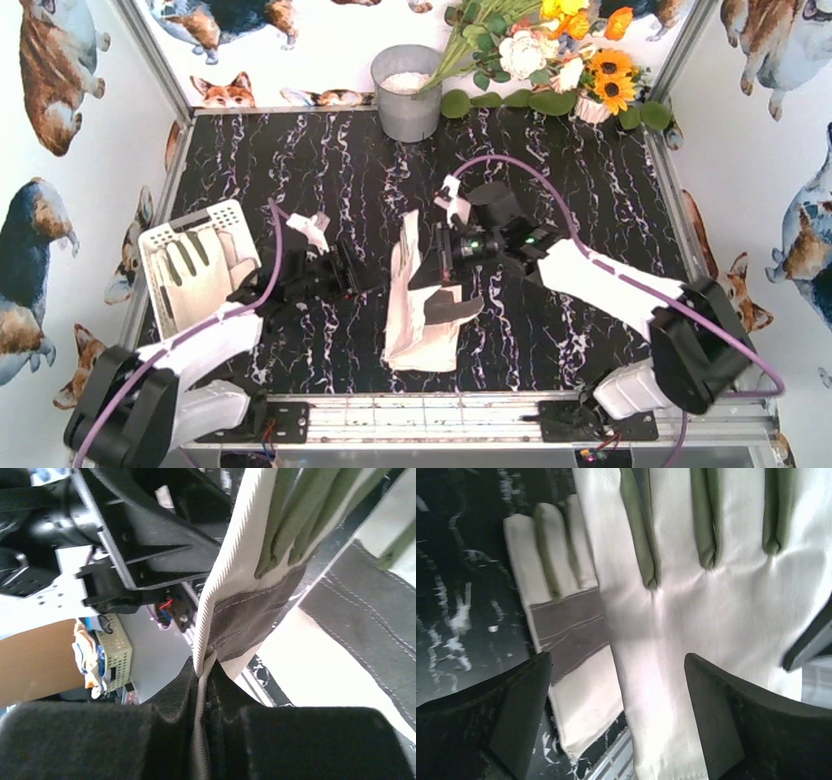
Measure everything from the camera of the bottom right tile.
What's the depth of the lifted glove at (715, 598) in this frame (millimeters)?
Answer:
About 153 mm.
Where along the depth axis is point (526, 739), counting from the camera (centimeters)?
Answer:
About 11.1 cm.
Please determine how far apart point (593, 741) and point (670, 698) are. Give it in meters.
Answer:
About 0.157 m.
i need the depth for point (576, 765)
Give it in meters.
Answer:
About 0.276 m.
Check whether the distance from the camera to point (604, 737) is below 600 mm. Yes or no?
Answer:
Yes.
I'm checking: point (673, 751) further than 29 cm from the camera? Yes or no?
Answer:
No.
